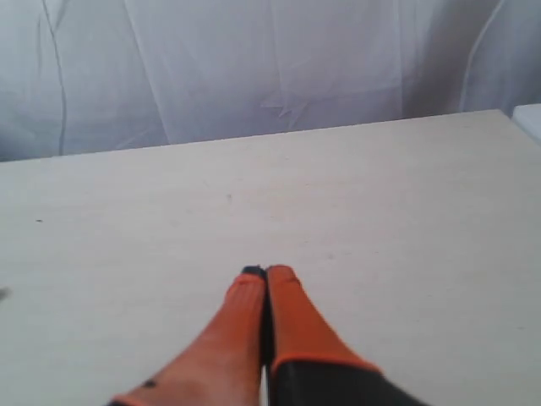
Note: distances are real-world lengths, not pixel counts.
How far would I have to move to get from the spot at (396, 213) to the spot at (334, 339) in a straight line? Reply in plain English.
Somewhere around 459 mm.
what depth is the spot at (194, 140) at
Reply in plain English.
847 mm or so.
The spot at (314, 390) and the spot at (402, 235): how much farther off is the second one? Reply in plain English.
My estimate is 420 mm.
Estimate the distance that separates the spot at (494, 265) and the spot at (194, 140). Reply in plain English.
approx 590 mm
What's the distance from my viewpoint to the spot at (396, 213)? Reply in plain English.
Its depth is about 517 mm.
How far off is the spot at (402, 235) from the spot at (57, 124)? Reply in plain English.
Roughly 696 mm.
